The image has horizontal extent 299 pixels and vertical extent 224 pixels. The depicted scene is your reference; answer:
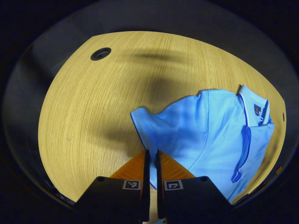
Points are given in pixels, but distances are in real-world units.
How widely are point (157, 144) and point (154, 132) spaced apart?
0.02 meters

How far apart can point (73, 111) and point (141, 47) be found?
23.0 cm

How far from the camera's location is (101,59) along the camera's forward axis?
7.68 inches

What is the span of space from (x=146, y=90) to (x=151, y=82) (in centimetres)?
1.8

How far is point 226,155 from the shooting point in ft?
0.42

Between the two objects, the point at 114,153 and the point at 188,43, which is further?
the point at 188,43

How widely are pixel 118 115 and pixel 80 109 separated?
0.288 feet

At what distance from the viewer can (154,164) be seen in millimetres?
130

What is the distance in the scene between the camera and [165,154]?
5.08 inches

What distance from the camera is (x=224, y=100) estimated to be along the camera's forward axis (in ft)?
0.49

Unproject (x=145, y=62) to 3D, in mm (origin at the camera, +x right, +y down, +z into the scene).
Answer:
(-8, -119, 184)

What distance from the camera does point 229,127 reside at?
13.9 cm

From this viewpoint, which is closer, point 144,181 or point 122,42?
point 144,181

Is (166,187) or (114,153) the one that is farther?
(114,153)

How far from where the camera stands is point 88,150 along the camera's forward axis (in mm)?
148

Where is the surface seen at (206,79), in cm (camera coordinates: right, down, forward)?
(11.3, -7.4, 16.6)

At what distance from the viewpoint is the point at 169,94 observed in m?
0.17

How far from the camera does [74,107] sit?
6.63 inches

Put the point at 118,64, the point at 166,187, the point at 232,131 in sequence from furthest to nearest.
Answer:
the point at 118,64, the point at 232,131, the point at 166,187

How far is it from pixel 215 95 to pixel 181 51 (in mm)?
143

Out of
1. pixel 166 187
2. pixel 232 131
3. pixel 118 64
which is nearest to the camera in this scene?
pixel 166 187

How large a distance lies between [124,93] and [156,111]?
0.219ft

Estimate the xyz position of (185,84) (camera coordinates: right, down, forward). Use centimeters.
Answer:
(6.5, -5.7, 16.6)
